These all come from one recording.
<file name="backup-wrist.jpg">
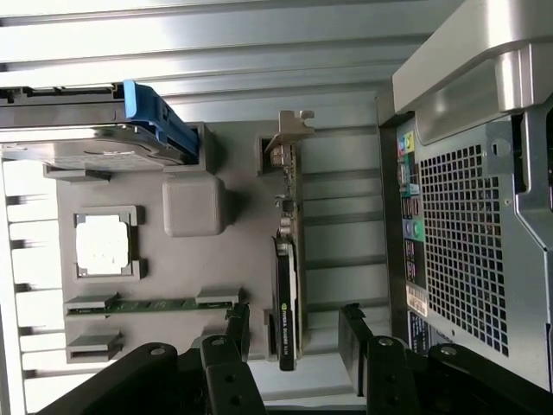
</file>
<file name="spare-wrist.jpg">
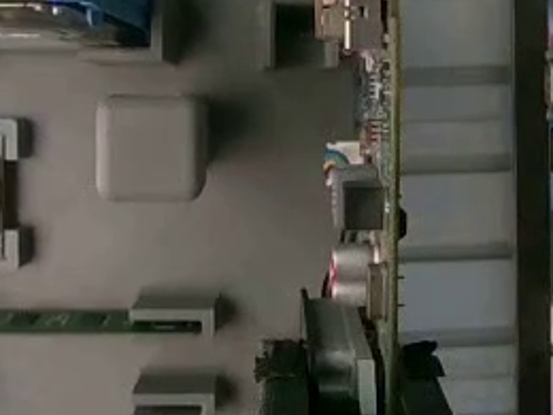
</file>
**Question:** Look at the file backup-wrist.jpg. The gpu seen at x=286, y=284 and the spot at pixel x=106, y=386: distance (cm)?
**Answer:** 15.7

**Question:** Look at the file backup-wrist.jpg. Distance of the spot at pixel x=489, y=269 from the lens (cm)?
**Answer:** 18.0

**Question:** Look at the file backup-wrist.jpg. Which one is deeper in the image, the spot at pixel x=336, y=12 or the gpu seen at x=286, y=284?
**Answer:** spot at pixel x=336, y=12

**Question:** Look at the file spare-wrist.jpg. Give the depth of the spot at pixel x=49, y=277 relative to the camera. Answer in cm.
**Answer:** 37.8

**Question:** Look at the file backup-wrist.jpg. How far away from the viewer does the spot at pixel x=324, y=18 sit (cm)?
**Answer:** 30.6

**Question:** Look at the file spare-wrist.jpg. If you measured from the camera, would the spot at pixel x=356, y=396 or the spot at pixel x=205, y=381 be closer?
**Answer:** spot at pixel x=356, y=396

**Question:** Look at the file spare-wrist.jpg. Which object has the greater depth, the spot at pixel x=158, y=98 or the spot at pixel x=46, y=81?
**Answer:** spot at pixel x=46, y=81

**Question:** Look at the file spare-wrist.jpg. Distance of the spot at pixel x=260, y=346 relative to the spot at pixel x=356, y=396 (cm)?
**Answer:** 24.8

